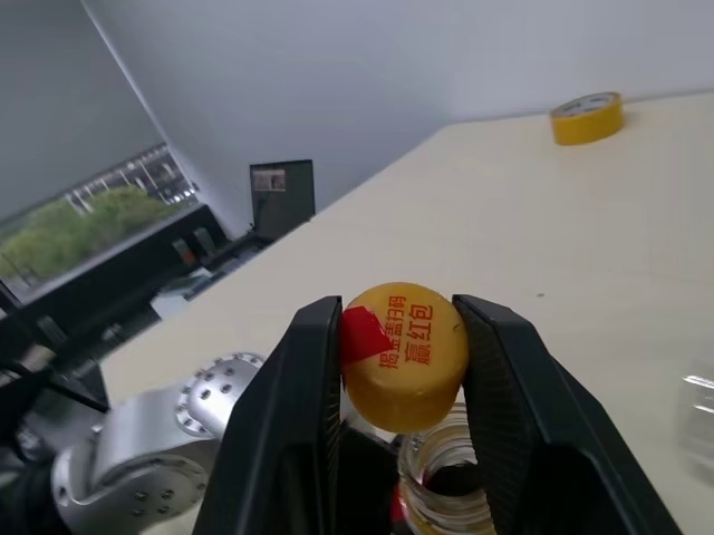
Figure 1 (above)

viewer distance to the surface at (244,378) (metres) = 0.227
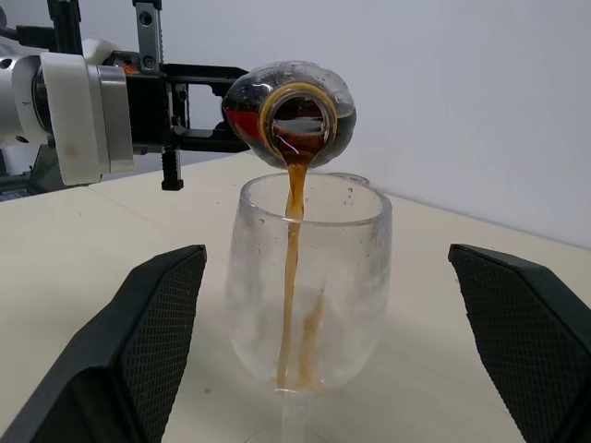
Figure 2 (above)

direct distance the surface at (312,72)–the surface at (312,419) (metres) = 0.201
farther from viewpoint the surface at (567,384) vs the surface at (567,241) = surface at (567,241)
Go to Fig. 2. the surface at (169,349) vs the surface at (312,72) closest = surface at (169,349)
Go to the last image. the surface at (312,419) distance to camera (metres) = 0.225
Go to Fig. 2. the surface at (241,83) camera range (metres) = 0.156
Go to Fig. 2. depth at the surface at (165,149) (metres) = 0.190
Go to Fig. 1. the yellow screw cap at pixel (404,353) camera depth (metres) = 0.083
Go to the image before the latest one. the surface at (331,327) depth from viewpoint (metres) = 0.081
